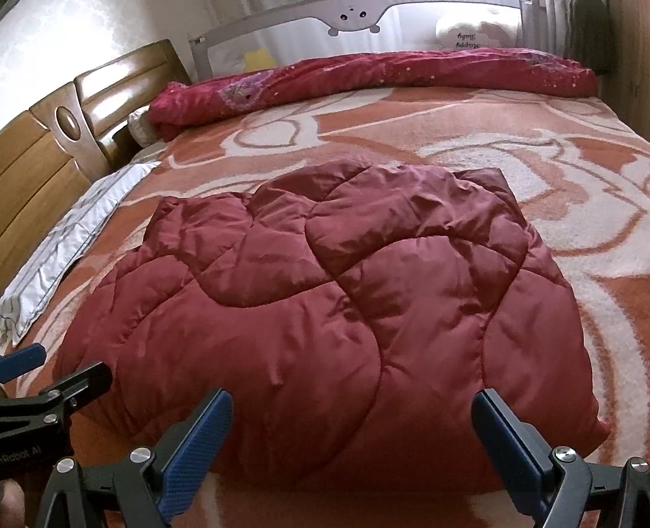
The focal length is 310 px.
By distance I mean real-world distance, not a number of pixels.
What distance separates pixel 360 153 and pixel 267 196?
0.997ft

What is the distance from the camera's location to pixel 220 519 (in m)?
0.172

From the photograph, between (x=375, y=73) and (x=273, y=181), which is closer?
(x=273, y=181)

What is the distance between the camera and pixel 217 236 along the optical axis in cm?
28.6

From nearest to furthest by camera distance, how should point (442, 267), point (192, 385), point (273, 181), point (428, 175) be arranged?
point (192, 385) → point (442, 267) → point (428, 175) → point (273, 181)

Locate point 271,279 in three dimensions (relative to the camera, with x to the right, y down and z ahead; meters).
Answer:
(-0.037, 0.011, 0.211)

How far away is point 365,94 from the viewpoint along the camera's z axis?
0.884 m

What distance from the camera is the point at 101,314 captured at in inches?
10.20

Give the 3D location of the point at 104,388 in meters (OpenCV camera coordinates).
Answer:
(-0.128, 0.064, 0.131)

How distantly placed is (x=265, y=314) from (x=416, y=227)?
0.424ft

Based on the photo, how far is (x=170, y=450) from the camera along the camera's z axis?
0.222 feet

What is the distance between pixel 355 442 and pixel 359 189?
0.700ft

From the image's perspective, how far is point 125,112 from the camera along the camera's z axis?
1139 mm

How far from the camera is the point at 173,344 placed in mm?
191

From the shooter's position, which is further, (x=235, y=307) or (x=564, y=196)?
(x=564, y=196)

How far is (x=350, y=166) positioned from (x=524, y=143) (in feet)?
1.429

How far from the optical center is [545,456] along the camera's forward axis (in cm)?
5.6
